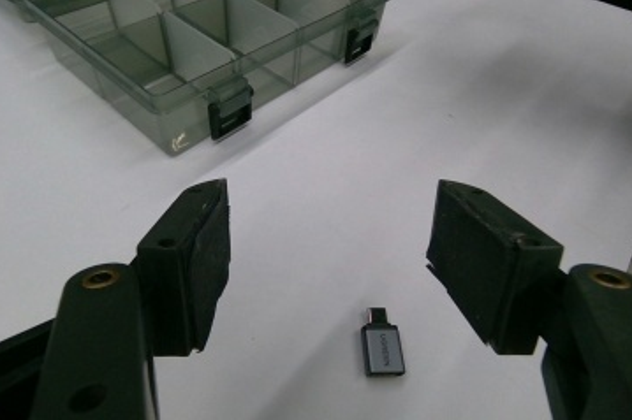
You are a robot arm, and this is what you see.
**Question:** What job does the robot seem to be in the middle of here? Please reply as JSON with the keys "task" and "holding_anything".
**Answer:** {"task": "probably picking up the small USB adapter, perhaps to put it in the compartment box", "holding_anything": false}

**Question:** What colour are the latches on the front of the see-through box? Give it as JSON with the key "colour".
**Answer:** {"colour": "black"}

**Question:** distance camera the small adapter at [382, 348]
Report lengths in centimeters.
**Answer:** 14.8

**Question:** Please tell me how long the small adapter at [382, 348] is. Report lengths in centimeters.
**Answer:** 2.6

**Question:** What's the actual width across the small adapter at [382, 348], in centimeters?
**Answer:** 1.5

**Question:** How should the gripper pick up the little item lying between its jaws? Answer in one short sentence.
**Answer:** Grip it gently by the sides of its wider body and avoid squeezing the metal connector.

